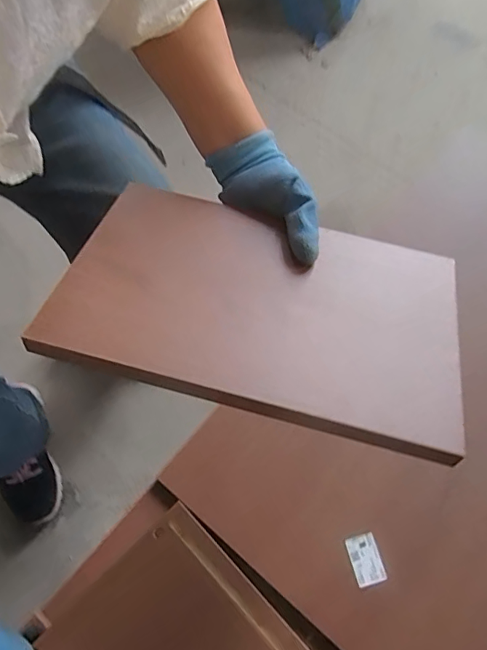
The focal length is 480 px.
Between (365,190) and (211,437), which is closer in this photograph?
(211,437)

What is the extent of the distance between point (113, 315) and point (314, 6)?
140.7 cm

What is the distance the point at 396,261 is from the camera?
41.5 centimetres

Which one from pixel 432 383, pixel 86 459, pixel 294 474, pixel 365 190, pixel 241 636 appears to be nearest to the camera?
pixel 432 383

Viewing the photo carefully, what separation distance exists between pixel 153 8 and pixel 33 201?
0.336m

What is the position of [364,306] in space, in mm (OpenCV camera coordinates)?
(96, -15, 381)

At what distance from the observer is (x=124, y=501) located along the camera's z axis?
935 mm

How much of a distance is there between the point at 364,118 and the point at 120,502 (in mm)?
1203

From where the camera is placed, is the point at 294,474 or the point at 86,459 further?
the point at 86,459

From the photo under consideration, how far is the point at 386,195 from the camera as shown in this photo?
4.291 feet

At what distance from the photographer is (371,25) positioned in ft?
4.911

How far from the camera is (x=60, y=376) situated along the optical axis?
1.025 metres

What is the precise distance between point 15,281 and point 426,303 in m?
1.046

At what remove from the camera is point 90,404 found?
101.4cm

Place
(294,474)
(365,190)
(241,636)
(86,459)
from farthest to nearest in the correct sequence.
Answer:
(365,190) → (86,459) → (294,474) → (241,636)

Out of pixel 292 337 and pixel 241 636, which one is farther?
pixel 241 636

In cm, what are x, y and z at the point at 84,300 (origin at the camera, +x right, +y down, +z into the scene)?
(-11.6, -1.8, 35.1)

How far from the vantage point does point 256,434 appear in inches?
28.24

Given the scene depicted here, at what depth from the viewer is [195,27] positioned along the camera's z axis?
400 mm

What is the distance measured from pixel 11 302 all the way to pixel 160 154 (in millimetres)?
617

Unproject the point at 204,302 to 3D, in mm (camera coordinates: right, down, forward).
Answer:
(-30, -18, 372)

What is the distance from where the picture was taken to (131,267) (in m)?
0.380

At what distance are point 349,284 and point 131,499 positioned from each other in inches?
28.52
